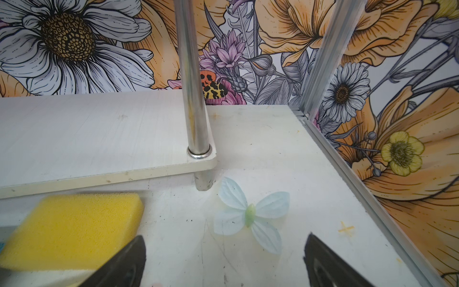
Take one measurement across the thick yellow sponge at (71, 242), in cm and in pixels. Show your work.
Actual size: about 8.2 cm
Opposite edges: (70, 195), (72, 269)
Apparent size = sqrt((72 - 70)^2 + (269 - 195)^2) = 74 px
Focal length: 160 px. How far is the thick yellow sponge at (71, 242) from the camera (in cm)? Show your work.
Distance from the camera = focal length * actual size / apparent size = 160 * 8.2 / 74 = 17.7 cm
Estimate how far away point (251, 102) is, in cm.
46.8
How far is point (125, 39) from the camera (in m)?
0.343
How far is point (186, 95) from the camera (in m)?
0.158
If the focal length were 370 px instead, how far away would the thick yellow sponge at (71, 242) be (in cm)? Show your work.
Distance from the camera = focal length * actual size / apparent size = 370 * 8.2 / 74 = 41.0 cm
